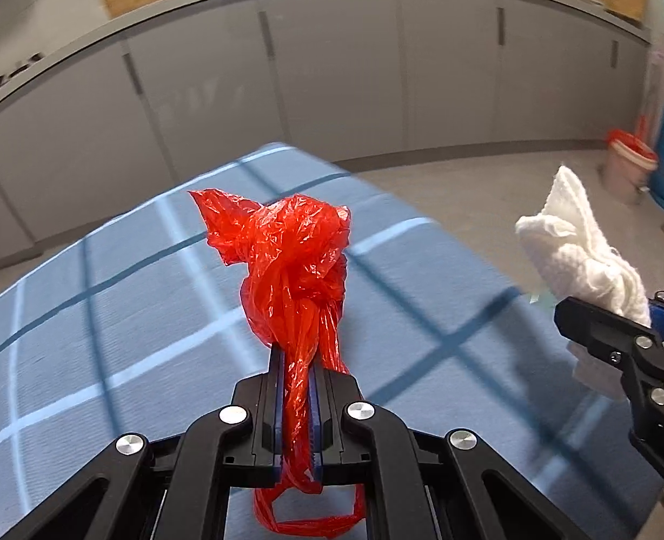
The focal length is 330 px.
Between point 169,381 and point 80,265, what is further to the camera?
point 80,265

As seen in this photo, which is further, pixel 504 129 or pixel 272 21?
pixel 504 129

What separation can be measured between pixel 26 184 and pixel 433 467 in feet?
5.00

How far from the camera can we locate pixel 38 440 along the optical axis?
0.491 ft

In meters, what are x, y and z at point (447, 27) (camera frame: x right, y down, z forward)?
(0.412, -0.790, 0.847)

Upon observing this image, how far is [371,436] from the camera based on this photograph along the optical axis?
2.74 inches

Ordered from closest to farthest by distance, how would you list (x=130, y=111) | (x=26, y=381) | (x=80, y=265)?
(x=26, y=381) < (x=80, y=265) < (x=130, y=111)

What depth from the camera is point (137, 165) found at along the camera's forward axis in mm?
992

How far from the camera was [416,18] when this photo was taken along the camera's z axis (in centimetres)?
81.9

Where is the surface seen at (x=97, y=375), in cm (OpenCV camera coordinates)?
(-17.0, 8.0, 19.3)

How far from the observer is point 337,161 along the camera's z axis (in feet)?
3.83

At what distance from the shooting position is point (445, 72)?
38.18 inches

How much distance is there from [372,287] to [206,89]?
3.116 ft

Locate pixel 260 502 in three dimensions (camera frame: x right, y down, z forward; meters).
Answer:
(-0.023, 0.085, 0.099)

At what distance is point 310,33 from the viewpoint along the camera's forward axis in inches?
32.12

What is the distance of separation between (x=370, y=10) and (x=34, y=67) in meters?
1.10

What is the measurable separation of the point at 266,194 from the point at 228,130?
817mm

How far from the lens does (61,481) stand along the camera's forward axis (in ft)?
0.44

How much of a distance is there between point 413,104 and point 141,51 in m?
0.91

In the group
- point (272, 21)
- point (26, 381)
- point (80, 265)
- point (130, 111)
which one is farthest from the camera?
point (130, 111)

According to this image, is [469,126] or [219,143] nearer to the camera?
[219,143]

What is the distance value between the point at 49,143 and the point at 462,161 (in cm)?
159.3

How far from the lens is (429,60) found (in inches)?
36.73
